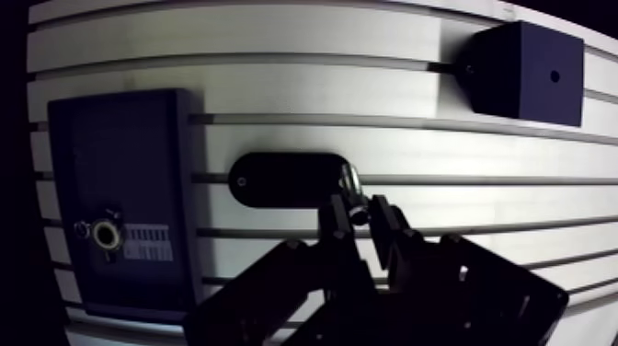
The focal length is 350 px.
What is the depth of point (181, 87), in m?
0.253
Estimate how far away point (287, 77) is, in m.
0.276
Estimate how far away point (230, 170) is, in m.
0.282
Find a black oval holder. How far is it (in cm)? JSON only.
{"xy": [280, 178], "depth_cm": 28.0}
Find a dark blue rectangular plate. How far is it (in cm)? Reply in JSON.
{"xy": [124, 198], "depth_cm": 28.9}
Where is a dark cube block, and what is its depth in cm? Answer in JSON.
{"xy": [524, 72], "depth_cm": 20.8}
